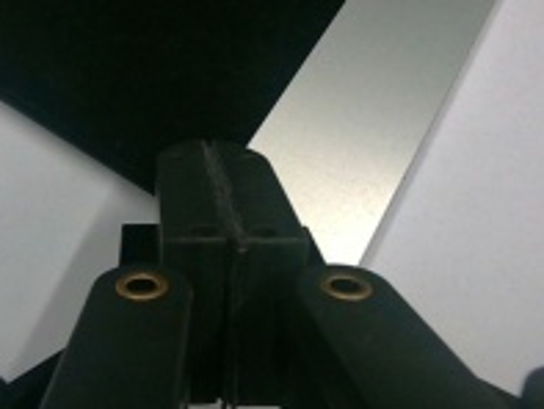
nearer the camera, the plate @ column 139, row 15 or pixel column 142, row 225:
pixel column 142, row 225
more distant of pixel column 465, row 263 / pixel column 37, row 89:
pixel column 465, row 263
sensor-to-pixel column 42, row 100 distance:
0.102 metres
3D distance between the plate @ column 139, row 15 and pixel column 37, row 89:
0.027 metres
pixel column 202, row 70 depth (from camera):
0.115 metres
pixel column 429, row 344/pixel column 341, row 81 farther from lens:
pixel column 341, row 81
